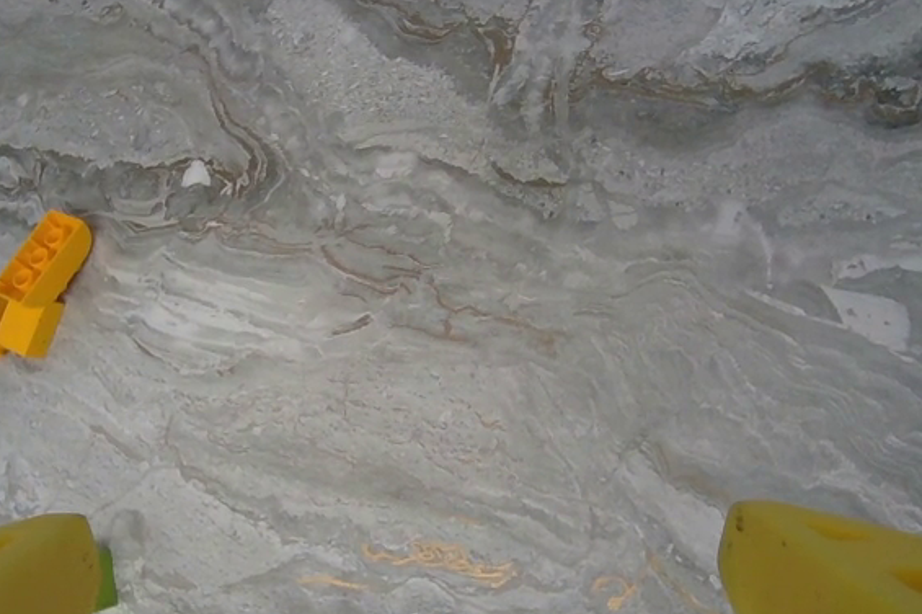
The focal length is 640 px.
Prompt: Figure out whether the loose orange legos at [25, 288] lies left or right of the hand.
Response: Confirmed: left.

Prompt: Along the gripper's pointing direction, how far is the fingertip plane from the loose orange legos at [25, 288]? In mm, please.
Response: The loose orange legos at [25, 288]: 288 millimetres.

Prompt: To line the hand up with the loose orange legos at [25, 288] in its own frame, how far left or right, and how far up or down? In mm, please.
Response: Move 234 millimetres left and 91 millimetres down.

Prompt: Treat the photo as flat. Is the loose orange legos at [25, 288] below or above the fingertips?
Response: In the photo, the loose orange legos at [25, 288] is above the fingertips.

